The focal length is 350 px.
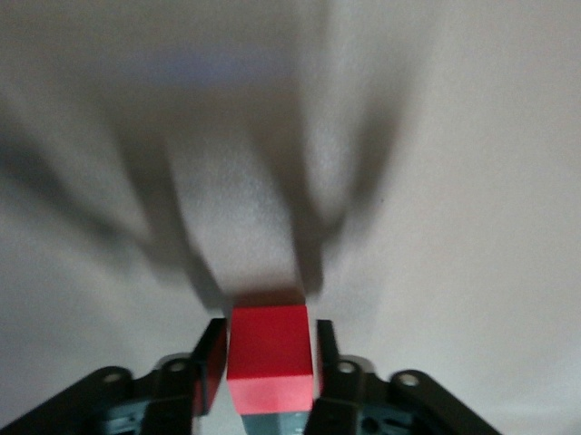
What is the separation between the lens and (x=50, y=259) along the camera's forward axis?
0.424 feet

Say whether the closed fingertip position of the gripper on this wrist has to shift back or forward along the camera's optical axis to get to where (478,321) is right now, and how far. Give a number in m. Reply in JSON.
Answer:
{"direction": "forward", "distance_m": 0.026}

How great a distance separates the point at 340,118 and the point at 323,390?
82 mm

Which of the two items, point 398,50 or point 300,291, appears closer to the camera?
point 398,50

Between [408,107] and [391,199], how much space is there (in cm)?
3.5

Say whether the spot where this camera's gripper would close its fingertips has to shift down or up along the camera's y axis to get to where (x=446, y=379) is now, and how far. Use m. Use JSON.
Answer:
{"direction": "down", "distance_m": 0.043}

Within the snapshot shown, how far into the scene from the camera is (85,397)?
10.1 cm

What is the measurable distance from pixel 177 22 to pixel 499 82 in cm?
9.3

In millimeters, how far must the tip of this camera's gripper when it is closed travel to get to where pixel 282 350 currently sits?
24

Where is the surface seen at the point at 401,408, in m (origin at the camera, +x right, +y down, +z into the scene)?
(0.032, 0.055, 0.102)

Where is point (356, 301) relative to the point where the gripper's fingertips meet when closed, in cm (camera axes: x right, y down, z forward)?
(4.0, -2.4, 0.3)

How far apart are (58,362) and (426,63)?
20.4 centimetres

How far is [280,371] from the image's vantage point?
5.35 inches

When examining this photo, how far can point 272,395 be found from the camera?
14.1 cm

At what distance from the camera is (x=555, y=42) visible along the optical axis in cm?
9.9

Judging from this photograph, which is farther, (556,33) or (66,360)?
(66,360)

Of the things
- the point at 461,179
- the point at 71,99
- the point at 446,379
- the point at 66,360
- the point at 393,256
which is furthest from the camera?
the point at 446,379

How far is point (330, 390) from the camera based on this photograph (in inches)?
4.09

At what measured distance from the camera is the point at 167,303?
0.15m

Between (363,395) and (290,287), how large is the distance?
6.0 centimetres

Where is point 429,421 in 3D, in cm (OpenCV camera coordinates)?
(3.6, 5.3, 9.1)

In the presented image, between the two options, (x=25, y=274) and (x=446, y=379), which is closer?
(x=25, y=274)

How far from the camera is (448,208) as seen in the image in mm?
136

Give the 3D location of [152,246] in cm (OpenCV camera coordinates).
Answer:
(-5.3, 0.9, 13.2)

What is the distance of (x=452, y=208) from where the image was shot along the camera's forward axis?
0.447 feet

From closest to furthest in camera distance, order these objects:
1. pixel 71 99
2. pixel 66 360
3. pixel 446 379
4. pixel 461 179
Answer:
pixel 71 99
pixel 461 179
pixel 66 360
pixel 446 379
